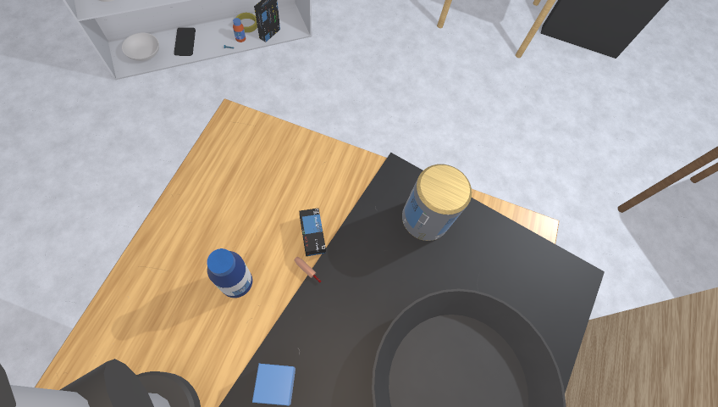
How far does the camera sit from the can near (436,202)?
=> 520 mm
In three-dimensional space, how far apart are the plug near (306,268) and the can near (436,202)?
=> 203 mm
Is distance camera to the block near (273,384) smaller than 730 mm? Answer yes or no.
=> yes
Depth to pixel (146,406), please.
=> 366 mm
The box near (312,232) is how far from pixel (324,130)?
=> 1050 mm
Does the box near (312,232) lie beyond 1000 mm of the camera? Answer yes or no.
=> no
